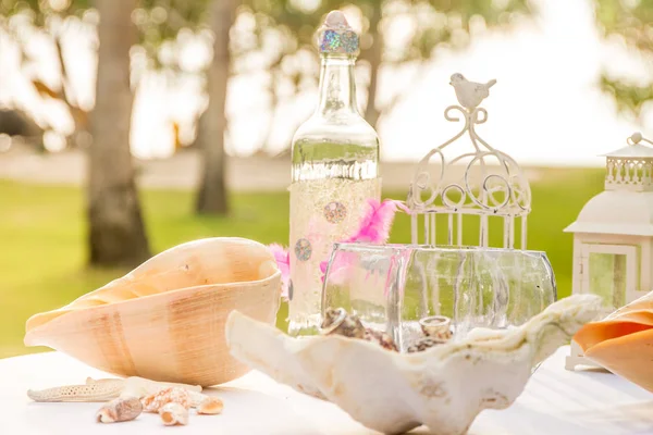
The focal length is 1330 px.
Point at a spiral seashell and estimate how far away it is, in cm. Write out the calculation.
Pixel: (168, 313)
Edge pixels: (26, 344), (279, 278)
Apparent size = √((279 − 26)² + (344 − 278)²) = 261 px
True size ≈ 21.5 cm
Depth = focal length × true size ÷ apparent size = 1330 × 21.5 ÷ 261 = 109.6 cm
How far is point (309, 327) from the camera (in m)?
1.220
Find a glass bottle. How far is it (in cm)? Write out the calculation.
Pixel: (328, 174)
Edge pixels: (306, 333), (343, 15)
Apparent size = √((343 − 306)² + (333 − 15)²) = 320 px
True size ≈ 29.9 cm
Depth = focal length × true size ÷ apparent size = 1330 × 29.9 ÷ 320 = 124.3 cm
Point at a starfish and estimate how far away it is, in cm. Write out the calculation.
Pixel: (108, 389)
Edge pixels: (27, 394), (197, 385)
Apparent size = √((197 − 27)² + (394 − 385)²) = 170 px
True size ≈ 13.7 cm
Depth = focal length × true size ÷ apparent size = 1330 × 13.7 ÷ 170 = 107.2 cm
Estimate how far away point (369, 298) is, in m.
1.015
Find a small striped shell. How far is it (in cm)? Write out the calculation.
Pixel: (167, 399)
Edge pixels: (143, 404), (189, 395)
Apparent size = √((189 − 143)² + (404 − 395)²) = 47 px
True size ≈ 3.7 cm
Depth = focal length × true size ÷ apparent size = 1330 × 3.7 ÷ 47 = 104.7 cm
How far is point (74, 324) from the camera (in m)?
1.087
